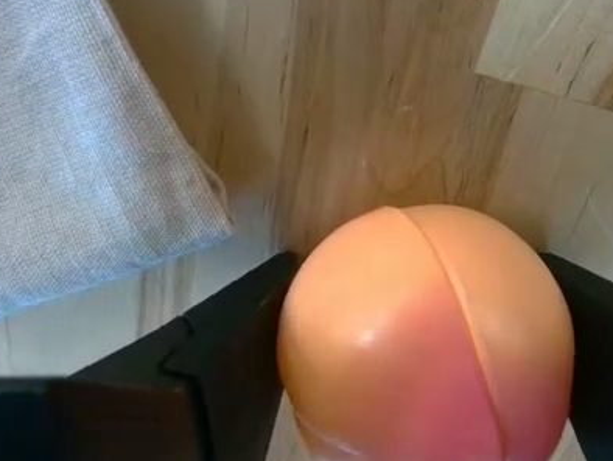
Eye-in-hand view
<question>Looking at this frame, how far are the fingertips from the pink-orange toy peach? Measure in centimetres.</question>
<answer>about 3.6 centimeters</answer>
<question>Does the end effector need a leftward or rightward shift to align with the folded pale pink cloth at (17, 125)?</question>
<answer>left</answer>
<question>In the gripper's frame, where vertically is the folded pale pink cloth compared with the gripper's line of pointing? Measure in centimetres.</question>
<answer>up: 3.6 centimeters</answer>
